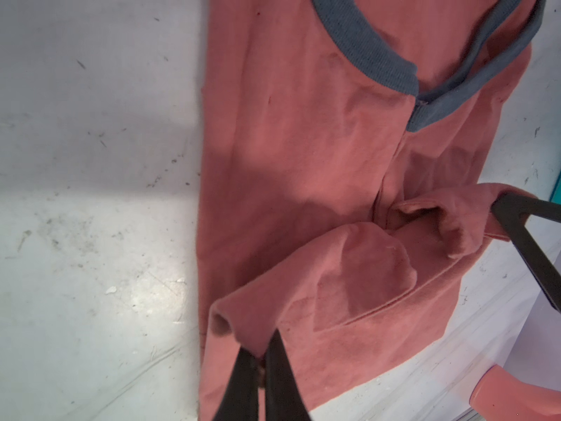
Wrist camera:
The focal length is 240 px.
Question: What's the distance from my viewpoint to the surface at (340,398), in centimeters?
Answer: ~25cm

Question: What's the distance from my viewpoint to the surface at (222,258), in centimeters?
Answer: ~13cm

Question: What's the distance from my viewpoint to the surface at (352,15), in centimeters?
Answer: ~11cm

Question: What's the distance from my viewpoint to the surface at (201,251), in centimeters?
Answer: ~13cm

